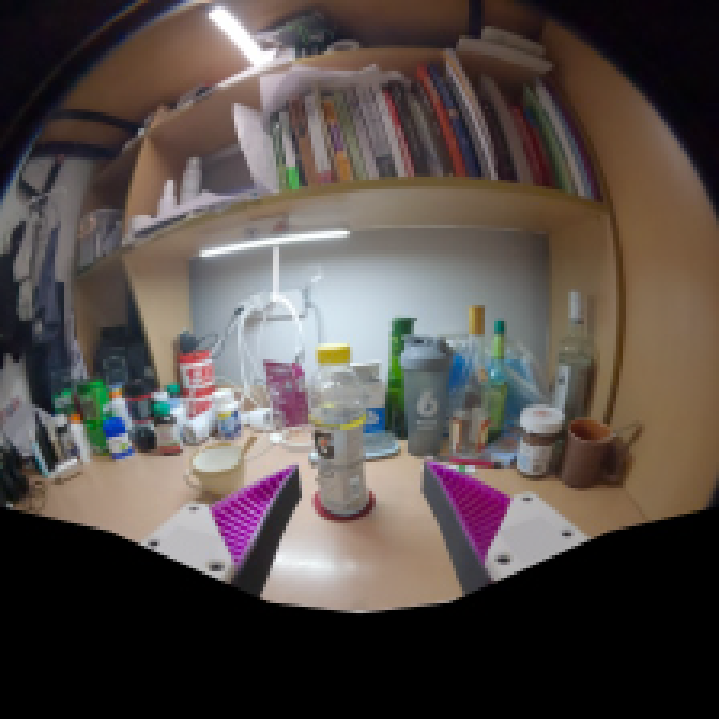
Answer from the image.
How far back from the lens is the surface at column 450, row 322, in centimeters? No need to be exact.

The surface at column 450, row 322 sits about 75 centimeters away.

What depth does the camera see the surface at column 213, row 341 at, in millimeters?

Approximately 817 millimeters.

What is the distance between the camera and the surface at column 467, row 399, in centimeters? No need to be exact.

About 47 centimeters from the camera.

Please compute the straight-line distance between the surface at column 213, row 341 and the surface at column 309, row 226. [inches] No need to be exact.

roughly 20 inches

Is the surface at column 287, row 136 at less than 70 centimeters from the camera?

yes

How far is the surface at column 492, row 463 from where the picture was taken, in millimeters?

Approximately 437 millimeters.

